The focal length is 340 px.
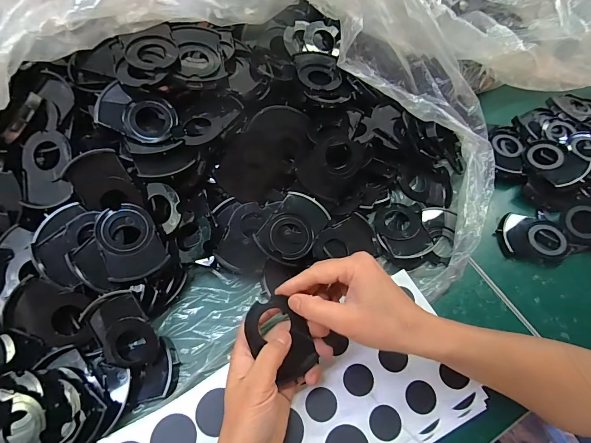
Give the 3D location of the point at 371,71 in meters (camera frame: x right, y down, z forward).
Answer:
(0.097, -0.187, 0.439)

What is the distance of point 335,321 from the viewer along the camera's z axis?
0.278m

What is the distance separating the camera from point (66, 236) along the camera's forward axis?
0.348 m

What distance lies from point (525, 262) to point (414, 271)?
0.132m

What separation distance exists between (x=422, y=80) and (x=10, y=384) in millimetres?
553

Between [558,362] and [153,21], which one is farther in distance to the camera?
[153,21]

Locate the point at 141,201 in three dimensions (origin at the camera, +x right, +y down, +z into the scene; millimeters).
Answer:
(-157, -20, 363)

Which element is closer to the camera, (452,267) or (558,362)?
(558,362)

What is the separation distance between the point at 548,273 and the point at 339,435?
0.299 meters

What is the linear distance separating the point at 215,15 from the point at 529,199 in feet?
1.512

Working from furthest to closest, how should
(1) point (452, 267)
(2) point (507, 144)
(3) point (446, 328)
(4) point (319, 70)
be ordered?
1. (2) point (507, 144)
2. (4) point (319, 70)
3. (1) point (452, 267)
4. (3) point (446, 328)

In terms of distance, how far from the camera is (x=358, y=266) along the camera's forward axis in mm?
280

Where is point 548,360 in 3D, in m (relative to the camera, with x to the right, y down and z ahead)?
(0.217, 0.119, 0.279)

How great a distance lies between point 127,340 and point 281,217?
0.660ft

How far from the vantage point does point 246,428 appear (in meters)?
0.249

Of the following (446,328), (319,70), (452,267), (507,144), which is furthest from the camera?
(507,144)

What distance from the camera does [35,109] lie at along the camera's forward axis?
14.88 inches

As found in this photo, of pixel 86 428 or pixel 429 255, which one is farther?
pixel 429 255

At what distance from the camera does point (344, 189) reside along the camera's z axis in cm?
40.2

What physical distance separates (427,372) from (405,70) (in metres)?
0.359

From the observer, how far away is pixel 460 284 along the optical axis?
1.253ft

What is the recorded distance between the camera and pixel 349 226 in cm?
40.0

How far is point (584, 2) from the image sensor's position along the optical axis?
0.509 m
